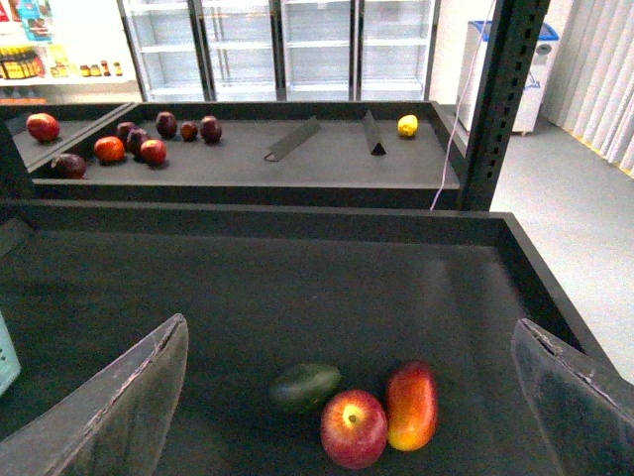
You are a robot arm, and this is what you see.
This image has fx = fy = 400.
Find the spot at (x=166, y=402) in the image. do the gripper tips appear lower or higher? higher
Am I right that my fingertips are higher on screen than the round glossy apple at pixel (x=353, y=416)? yes
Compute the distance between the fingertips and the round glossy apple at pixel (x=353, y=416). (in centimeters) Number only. 39
